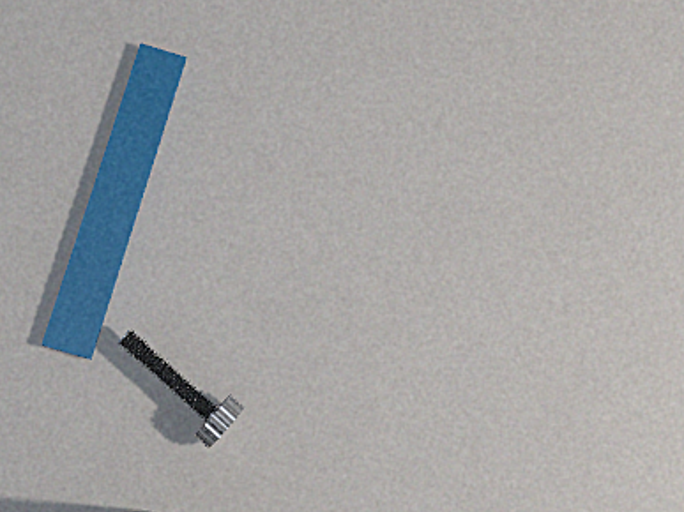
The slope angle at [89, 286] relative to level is 0°.
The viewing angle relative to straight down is 13°.
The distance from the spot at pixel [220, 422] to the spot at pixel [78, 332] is 0.06 m.
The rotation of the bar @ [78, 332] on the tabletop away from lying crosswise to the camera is 75°.
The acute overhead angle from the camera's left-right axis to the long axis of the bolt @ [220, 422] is 41°.
